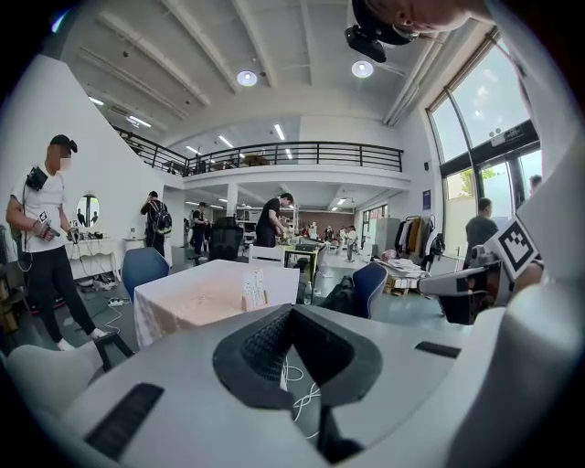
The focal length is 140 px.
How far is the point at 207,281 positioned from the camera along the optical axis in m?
0.663

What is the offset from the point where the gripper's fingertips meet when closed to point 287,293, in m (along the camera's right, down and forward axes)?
(-0.023, 0.210, 0.503)

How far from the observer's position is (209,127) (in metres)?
4.157

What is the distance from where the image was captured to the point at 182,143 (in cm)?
504.5

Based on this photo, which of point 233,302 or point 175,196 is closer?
point 233,302

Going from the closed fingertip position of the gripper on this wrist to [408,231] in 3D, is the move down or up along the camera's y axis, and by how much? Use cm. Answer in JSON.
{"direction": "up", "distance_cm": 18.3}

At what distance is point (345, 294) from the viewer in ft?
2.725

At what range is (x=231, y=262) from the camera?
1056mm

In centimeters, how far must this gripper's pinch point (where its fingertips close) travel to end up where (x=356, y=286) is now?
118.9

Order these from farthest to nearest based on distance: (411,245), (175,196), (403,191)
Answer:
(175,196) → (403,191) → (411,245)

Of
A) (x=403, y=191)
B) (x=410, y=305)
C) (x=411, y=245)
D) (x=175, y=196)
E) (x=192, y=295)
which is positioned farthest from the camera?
(x=175, y=196)

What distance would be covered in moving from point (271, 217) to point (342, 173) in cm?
227.7

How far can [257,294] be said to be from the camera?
1.571ft

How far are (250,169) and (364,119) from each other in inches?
159.07

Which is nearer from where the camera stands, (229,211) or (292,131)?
(229,211)

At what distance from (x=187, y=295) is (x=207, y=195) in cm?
670.0

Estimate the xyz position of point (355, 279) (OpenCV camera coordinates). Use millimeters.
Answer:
(567, 370, 1123)

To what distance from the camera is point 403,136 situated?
2.946 m

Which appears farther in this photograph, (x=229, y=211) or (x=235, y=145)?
(x=235, y=145)

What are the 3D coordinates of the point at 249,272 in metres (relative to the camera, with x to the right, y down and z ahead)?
(-0.146, 0.128, 0.476)

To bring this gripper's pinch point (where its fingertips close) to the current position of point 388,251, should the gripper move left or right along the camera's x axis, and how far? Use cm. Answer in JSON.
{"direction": "right", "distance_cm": 220.4}

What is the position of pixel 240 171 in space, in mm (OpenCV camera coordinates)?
(-1475, -1958, 3737)

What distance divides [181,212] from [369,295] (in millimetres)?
7151

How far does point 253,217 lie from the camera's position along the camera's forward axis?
3942 millimetres

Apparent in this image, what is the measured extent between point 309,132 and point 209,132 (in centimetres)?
424.7

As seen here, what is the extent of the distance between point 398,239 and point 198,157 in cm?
716.8

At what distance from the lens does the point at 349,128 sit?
3.454 m
